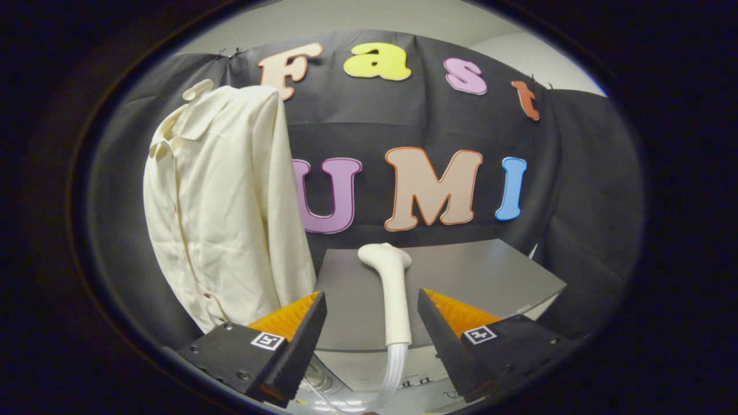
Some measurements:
Estimate the distance between the camera and the grey tabletop at column 490, row 276.
=> 34.4 cm
the depth at the surface at column 424, row 108?
=> 48.3 cm
is the surface at column 330, row 237 further away than 140 cm from cam
Write 1 for yes and 0 for no.
=> 0
Need the closer of the surface at column 473, row 267 and the surface at column 412, row 330 to the camera.
=> the surface at column 412, row 330
At what distance from the camera does the surface at column 386, row 170 appear?
=> 54.2 cm
Of the surface at column 376, row 97 and the surface at column 242, row 169, which is a longer way from the camera?
=> the surface at column 376, row 97
what is distance between the grey tabletop at column 490, row 276 and the surface at column 412, row 330
=> 24.7 cm
distance from the surface at column 330, row 237 to the surface at column 473, row 267?
=> 45.6 cm
